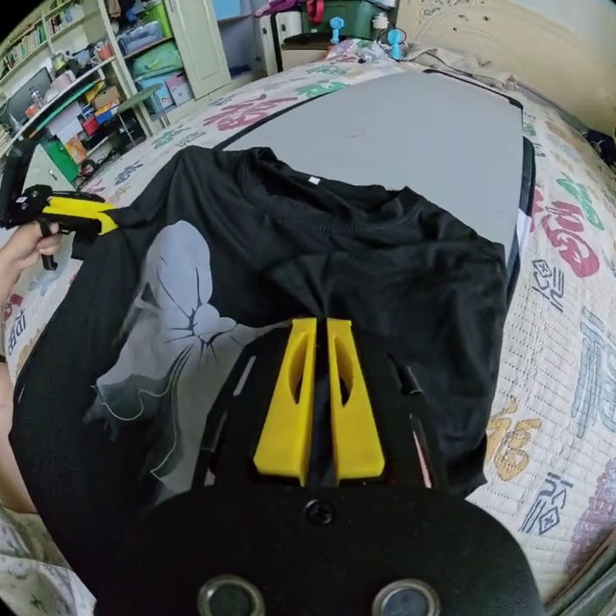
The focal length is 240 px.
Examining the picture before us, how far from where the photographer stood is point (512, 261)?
254 mm

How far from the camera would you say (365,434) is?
63 millimetres

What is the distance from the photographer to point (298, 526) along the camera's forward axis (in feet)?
0.125

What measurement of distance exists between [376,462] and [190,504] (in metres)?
0.049

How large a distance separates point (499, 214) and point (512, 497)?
38.4 cm

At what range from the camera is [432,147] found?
1.223 feet

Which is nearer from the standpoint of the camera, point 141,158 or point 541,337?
point 541,337

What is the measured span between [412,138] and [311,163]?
0.722 ft

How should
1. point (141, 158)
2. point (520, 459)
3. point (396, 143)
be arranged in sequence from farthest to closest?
point (141, 158) > point (396, 143) > point (520, 459)

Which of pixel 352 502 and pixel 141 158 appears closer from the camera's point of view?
pixel 352 502

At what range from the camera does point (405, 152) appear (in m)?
0.369

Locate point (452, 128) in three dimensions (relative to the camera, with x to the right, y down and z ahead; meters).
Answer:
(0.324, -0.429, 0.417)

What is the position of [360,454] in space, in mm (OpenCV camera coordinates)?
(14, 40, 58)

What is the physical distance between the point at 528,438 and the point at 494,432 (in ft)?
0.170

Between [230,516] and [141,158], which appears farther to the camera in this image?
[141,158]

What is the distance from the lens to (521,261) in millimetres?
257

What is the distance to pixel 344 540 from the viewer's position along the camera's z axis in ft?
0.114

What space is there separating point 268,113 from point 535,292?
0.698 meters

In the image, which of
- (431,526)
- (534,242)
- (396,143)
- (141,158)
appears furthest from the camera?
(141,158)

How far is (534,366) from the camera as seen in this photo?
0.201 metres

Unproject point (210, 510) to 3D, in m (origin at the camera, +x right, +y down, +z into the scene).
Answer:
(-0.024, 0.045, 0.041)

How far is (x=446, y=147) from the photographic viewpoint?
37.3 centimetres
